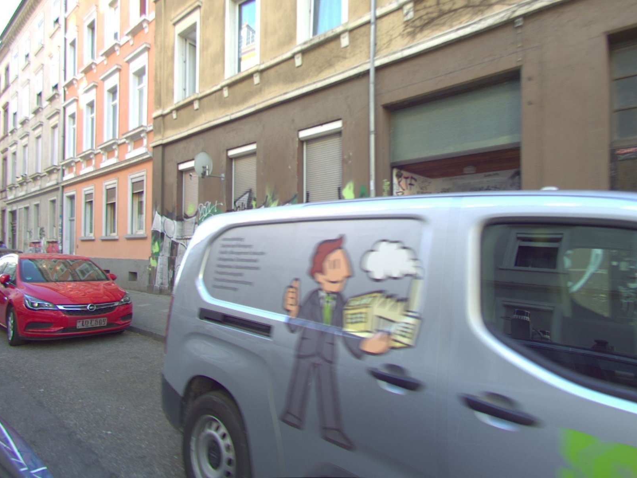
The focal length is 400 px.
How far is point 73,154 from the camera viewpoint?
18.0m

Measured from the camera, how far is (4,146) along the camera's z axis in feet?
87.1

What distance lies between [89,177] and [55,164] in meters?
5.71

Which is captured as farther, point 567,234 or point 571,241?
point 571,241

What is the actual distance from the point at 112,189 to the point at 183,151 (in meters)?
4.98

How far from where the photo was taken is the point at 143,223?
12522 millimetres

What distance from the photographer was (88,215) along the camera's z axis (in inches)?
646

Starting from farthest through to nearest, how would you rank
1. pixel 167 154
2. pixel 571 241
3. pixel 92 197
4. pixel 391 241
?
pixel 92 197
pixel 167 154
pixel 391 241
pixel 571 241

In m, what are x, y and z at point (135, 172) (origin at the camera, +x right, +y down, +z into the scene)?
(-5.98, -2.12, 13.07)

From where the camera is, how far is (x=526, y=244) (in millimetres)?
1366

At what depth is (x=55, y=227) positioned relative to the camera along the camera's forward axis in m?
19.2

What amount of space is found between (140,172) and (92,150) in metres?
4.14

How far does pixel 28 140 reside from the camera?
22.4 metres

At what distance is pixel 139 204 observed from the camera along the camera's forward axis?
13648 mm

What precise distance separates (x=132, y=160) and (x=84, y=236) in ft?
17.8

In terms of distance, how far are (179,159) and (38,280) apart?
17.2 ft

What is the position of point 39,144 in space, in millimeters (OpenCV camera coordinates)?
(-14982, -4927, 21412)

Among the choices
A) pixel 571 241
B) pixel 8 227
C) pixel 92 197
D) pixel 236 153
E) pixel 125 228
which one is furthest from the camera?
pixel 8 227

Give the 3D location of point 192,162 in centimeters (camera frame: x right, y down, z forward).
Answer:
(-339, -201, 1077)

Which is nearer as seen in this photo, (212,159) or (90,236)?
(212,159)

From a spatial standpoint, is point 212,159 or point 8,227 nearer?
point 212,159

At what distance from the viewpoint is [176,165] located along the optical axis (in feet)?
37.2

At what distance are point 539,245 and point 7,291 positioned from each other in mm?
8008
